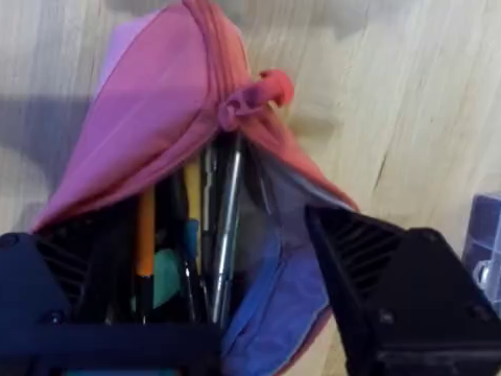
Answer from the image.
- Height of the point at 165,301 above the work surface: 65 mm
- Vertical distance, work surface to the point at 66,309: 137 mm
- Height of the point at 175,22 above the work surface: 45 mm
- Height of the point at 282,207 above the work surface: 80 mm
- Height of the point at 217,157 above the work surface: 62 mm
